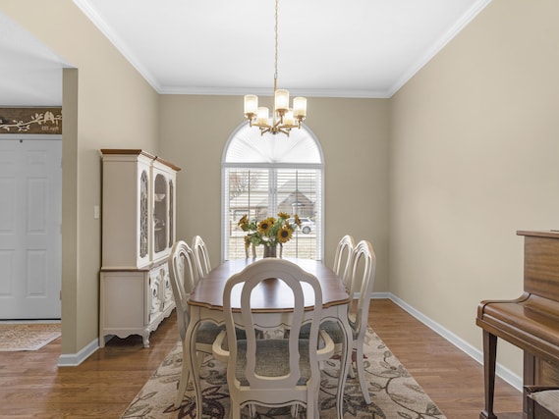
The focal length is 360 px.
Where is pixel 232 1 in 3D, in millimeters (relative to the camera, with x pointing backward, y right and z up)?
(-2821, -373, 1649)

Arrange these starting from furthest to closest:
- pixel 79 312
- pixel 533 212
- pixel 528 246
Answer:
pixel 79 312
pixel 533 212
pixel 528 246

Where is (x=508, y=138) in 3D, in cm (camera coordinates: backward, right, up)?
(-250, 162, 50)

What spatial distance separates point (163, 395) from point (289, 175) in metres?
3.24

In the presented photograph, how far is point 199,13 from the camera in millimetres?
2983

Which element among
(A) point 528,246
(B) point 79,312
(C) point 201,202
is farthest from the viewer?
(C) point 201,202

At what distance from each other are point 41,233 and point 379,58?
13.7 ft

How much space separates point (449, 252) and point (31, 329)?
4217mm

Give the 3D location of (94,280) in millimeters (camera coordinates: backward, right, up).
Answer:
(-3101, -1603, -614)

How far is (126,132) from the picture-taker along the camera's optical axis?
12.2 ft

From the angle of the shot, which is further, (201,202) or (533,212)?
(201,202)

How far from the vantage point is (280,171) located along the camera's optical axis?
4.93 meters

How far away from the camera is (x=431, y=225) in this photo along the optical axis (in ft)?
12.1

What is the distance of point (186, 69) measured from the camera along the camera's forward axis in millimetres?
4160

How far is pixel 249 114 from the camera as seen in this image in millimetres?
2744

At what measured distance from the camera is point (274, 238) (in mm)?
2715

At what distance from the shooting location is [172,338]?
3413 millimetres

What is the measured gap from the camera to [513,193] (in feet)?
8.04

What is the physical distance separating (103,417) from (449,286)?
293 centimetres

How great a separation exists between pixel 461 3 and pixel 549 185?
1.66 m

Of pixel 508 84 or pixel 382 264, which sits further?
pixel 382 264

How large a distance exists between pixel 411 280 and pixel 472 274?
129 cm

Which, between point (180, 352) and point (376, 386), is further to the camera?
point (180, 352)
